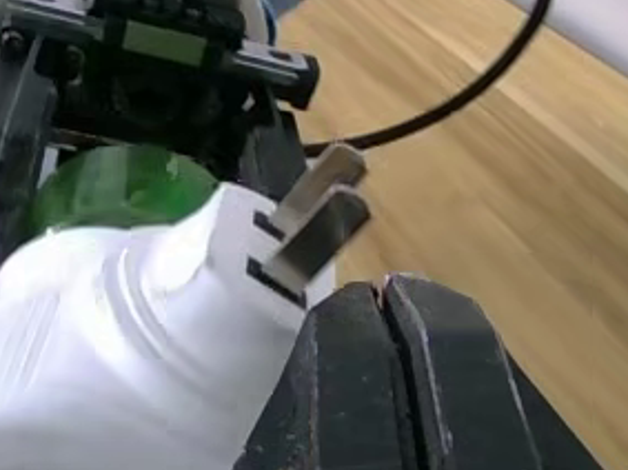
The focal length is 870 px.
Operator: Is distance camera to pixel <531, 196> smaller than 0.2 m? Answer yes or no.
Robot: no
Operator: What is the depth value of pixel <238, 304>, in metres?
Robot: roughly 0.109 m
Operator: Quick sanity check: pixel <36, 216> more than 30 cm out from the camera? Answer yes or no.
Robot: no
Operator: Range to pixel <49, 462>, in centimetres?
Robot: roughly 10.8 cm
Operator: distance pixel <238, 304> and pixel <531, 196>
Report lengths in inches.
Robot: roughly 15.8 in
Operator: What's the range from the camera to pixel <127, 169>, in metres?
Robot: roughly 0.193 m
